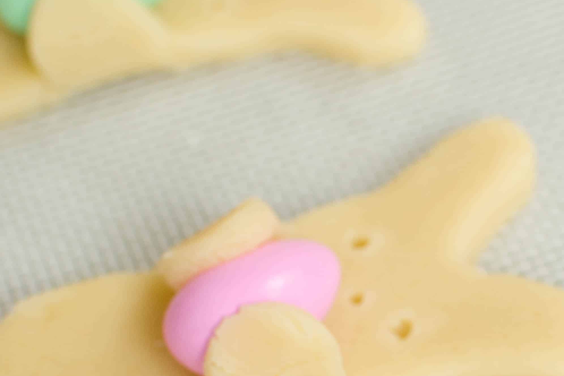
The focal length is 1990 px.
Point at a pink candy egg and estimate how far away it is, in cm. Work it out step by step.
Position in the image: (249, 286)
Endpoints: (164, 331), (335, 256)
Span in pixels = sqrt((335 - 164)^2 + (331 - 256)^2) = 187 px
Physical span ≈ 2.4 cm
Distance from the camera = focal length * physical span / span in pixels = 1990 * 2.4 / 187 = 25.5 cm
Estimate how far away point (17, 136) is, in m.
0.302
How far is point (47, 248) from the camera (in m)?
0.289
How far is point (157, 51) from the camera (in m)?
0.299
